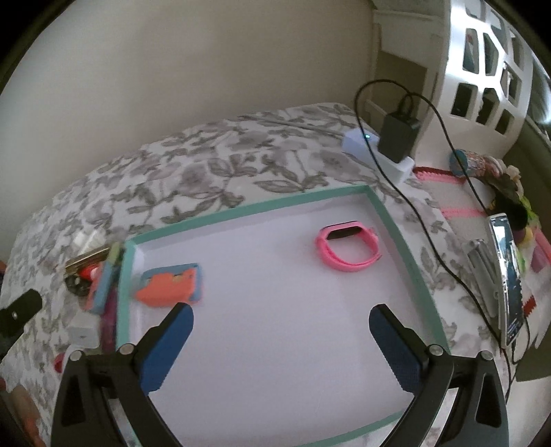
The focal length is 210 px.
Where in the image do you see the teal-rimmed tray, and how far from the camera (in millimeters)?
(396, 234), 195 millimeters

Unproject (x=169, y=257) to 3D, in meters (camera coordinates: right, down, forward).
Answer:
(-0.128, 0.018, 0.224)

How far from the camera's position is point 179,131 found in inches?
15.67

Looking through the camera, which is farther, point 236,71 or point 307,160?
point 236,71

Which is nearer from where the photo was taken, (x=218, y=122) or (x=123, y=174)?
(x=123, y=174)

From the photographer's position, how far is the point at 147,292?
179mm

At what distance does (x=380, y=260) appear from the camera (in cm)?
20.5

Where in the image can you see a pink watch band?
(348, 253)

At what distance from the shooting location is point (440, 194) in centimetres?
27.0

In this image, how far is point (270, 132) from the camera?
0.350 metres

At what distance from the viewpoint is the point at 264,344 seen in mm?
171

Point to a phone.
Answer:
[506,275]

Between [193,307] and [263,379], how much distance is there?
0.096m

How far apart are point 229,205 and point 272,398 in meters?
0.223

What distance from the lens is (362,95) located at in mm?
441

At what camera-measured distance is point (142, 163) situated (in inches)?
13.62

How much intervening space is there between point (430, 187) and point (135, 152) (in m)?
0.611

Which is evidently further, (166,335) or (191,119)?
(191,119)

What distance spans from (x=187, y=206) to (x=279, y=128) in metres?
0.227

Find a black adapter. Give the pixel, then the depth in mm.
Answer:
(396,138), 223 mm

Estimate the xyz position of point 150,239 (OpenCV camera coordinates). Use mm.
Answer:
(-152, -3, 217)
